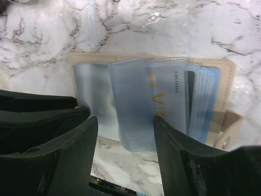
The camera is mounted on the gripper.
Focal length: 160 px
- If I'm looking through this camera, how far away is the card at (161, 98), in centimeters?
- 14.3 cm from the camera.
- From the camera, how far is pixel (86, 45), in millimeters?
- Roughly 165 mm.
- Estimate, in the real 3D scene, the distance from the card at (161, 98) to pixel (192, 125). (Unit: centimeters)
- They're about 3.7 cm apart.
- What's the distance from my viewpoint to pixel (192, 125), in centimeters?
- 14.3 cm from the camera.
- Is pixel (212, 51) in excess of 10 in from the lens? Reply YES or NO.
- NO
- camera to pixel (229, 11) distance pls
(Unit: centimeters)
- Looks like 11.3 cm.
